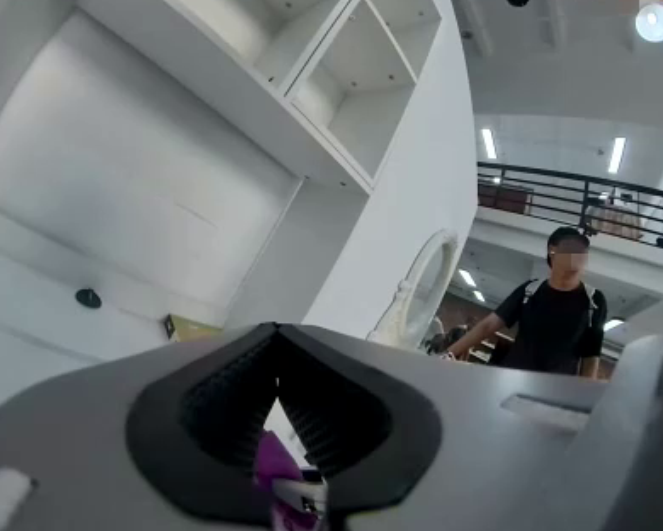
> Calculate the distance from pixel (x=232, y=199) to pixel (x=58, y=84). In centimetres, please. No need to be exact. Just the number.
46
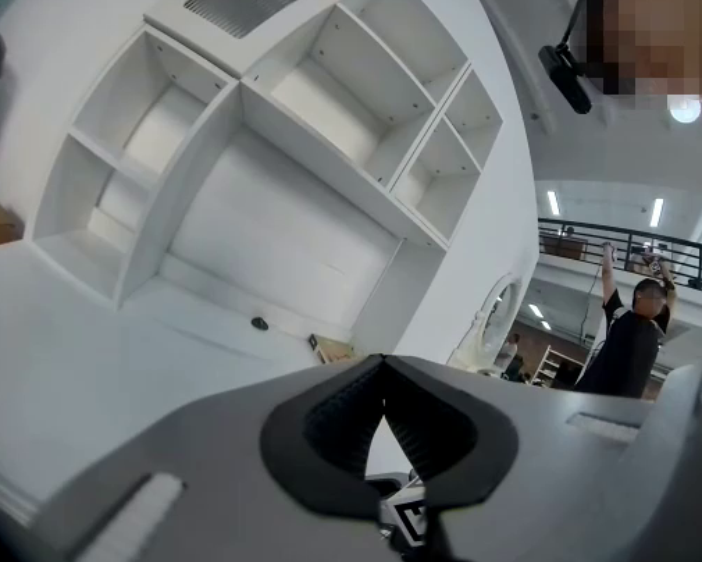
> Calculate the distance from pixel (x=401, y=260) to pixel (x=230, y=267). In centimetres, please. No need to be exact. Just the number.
58
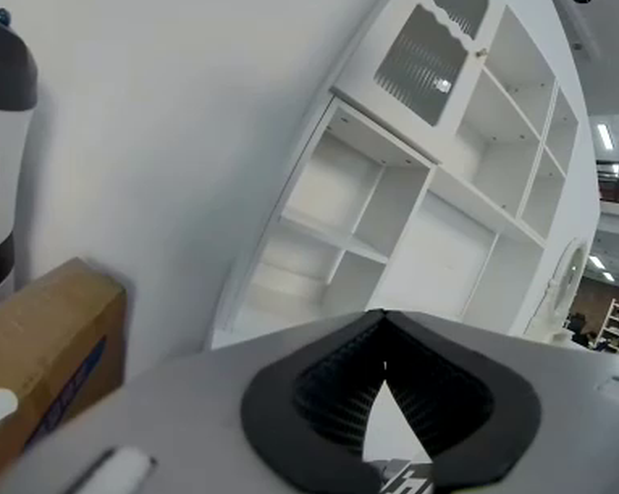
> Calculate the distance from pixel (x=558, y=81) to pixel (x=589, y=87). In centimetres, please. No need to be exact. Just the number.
495
